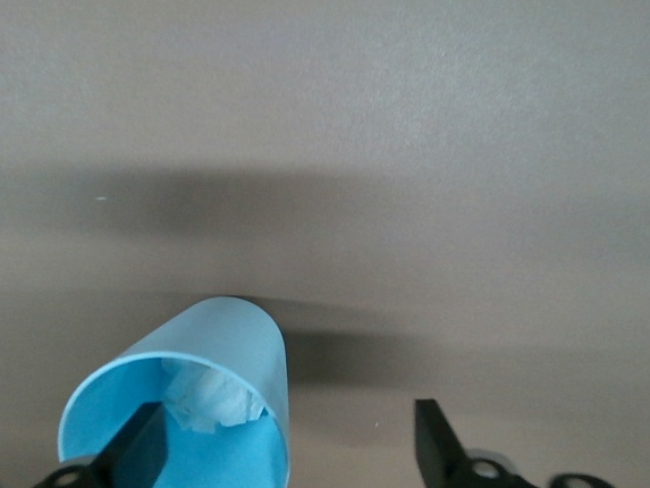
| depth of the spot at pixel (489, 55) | 7.4 in |
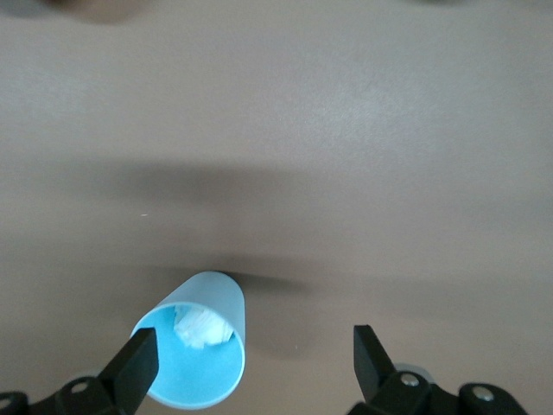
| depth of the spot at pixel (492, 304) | 11.3 in |
